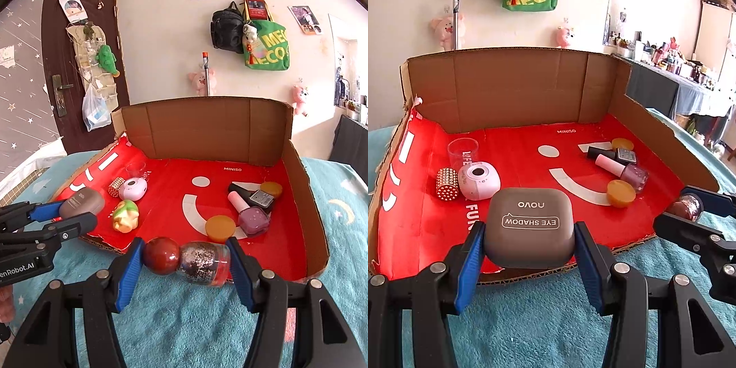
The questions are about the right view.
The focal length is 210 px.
Could you estimate how far the spot at [514, 266] is from the camera in inches? 4.1
Estimate how far from the lens the spot at [462, 296] is. Report lengths in inches. 2.6
Between the spot at [583, 317] and the studded cylinder at [446, 184], which is further from where the shot was taken? studded cylinder at [446, 184]
How far is the studded cylinder at [446, 184] located from the red cardboard tray at [420, 228] in inches? 2.2
I wonder if the grey eye shadow case at [530, 228] is further away from the camera than the white round gadget at [479, 182]. No.
How far off is the red cardboard tray at [420, 228] from whoever took this picture in inches? 6.6
